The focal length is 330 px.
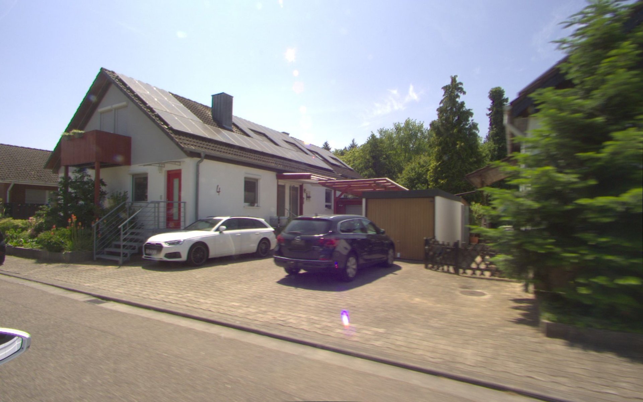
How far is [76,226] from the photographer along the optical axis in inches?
420

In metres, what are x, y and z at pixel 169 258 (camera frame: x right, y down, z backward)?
(-4.19, 1.36, -9.02)

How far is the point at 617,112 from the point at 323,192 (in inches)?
628

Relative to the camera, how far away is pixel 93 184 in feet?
43.1

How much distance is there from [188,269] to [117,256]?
2957mm

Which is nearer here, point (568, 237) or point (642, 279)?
point (642, 279)

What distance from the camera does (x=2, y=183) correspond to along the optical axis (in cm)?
2121

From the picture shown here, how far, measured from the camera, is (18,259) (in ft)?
34.5

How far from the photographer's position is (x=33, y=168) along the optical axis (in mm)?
23099

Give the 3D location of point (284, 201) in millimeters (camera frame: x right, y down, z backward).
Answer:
(-1980, -295, -17187)

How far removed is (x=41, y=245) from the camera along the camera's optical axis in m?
11.9

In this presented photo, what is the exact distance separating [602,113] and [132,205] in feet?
48.4

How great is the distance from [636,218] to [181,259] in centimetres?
947

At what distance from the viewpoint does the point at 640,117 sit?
14.5 feet

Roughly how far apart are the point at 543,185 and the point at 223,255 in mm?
8592

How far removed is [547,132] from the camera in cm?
535

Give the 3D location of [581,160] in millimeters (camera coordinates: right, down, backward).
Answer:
(3754, -651, -4746)

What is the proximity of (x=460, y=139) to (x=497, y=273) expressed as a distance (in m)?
17.4

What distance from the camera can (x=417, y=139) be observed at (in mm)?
79685

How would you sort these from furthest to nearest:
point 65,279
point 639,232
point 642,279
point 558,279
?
point 65,279, point 558,279, point 639,232, point 642,279

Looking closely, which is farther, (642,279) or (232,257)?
(232,257)

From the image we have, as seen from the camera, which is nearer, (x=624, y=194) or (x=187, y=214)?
(x=624, y=194)

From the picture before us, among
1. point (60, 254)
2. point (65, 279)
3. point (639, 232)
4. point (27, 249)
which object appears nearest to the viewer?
point (639, 232)
